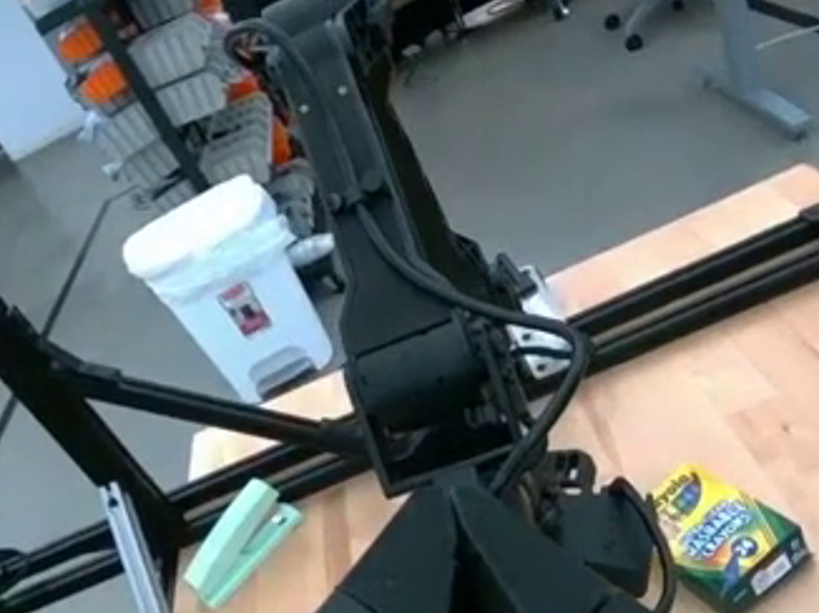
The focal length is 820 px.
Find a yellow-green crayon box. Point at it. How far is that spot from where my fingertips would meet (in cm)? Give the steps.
Where the fingertips would meet: at (444, 519), depth ≈ 10.9 cm
Yellow-green crayon box: at (739, 541), depth ≈ 52.2 cm
Forward = object depth − fingertip depth = 52.2 − 10.9 = 41.3 cm
Right of the fingertips ≈ 23.1 cm
Down from the fingertips ≈ 8.5 cm
Distance = √(forward² + right² + down²) = √(41.3² + 23.1² + 8.5²) = 48.1 cm
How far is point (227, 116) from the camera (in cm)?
295.0
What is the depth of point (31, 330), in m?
0.68
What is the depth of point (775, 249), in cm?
74.3
